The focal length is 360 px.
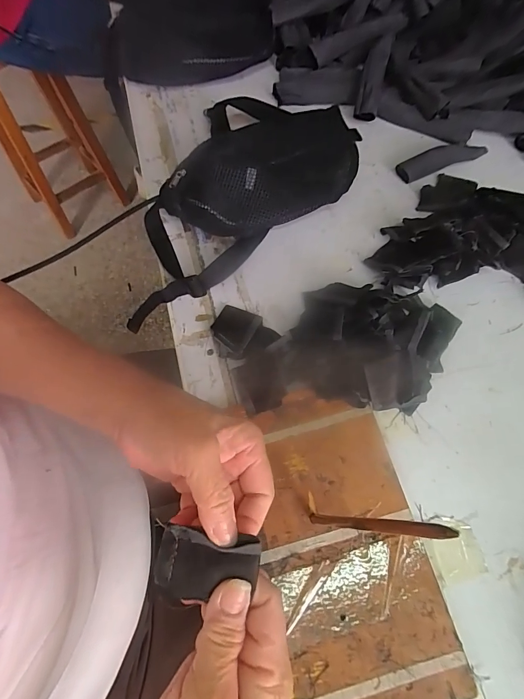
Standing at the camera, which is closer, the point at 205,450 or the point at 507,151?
the point at 205,450

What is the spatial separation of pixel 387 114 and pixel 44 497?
0.66m

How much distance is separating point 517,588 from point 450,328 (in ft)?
0.82

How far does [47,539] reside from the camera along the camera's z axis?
23.4 cm

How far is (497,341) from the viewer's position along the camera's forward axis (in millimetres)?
417

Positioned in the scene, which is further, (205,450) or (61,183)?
(61,183)

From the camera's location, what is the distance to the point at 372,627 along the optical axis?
0.29 m

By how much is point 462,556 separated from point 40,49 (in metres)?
1.18

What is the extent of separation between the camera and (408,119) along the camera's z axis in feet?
1.82

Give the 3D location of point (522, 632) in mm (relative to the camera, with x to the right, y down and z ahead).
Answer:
(225, 244, 307)

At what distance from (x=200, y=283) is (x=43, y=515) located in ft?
0.86

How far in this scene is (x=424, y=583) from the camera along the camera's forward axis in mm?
308

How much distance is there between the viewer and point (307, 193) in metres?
0.44

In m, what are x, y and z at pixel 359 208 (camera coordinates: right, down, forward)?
(0.132, -0.191, 0.481)

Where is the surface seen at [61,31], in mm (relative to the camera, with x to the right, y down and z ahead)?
(-441, -701, 784)

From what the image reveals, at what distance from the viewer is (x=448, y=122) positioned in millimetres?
544

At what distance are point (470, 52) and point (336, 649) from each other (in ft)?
2.57

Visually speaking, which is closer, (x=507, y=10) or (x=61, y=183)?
(x=507, y=10)

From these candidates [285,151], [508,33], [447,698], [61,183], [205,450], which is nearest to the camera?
[205,450]

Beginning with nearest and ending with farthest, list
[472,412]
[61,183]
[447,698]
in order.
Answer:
[447,698] < [472,412] < [61,183]

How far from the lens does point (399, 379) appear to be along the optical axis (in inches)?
13.51

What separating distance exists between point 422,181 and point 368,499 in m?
0.44

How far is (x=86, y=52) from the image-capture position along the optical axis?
779 mm
